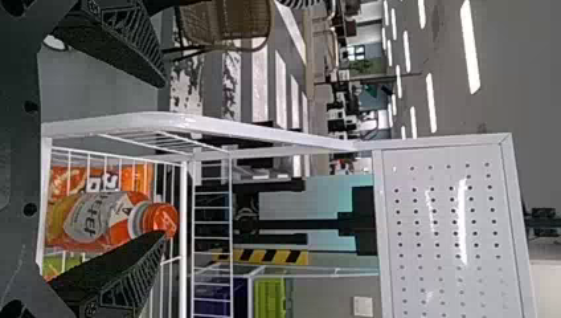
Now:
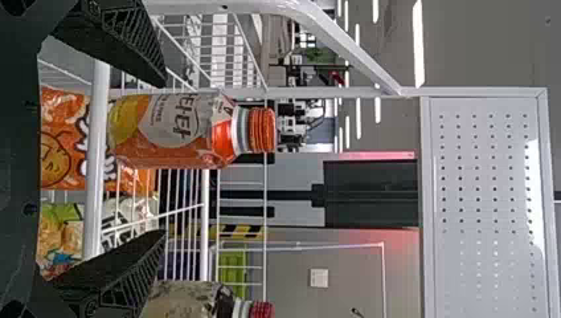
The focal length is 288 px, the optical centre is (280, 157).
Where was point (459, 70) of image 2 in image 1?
[519, 72]
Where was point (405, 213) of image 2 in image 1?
hidden
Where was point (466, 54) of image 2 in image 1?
[525, 53]
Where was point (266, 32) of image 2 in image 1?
[310, 53]
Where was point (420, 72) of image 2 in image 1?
[474, 77]
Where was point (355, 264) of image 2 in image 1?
hidden
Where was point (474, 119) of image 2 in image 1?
[430, 170]
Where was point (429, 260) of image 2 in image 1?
out of view
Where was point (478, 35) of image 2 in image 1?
[538, 30]
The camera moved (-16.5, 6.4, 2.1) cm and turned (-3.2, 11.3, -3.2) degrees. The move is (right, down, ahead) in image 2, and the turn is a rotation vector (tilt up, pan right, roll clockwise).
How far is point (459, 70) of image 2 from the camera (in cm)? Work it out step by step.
Match in image 1: (519, 72)
Lens distortion: small
With the camera's turn undone = (519, 72) rotated by (3.2, -11.3, 3.2) degrees = (442, 77)
Disparity in x = 442 − 459 = -17 px
Pixels from centre = 442 − 280 = 162 px
Depth = (focal length × move right − pixels from centre × move ahead) / disparity = (288 × (-16.5) − 162 × 2.1) / (-17) = (-4752 − 340.2) / (-17) = -5092.2 / (-17) = 299.5 cm
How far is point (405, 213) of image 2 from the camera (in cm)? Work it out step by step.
Match in image 1: hidden, so can't triangulate
Depth ≈ 141.3 cm
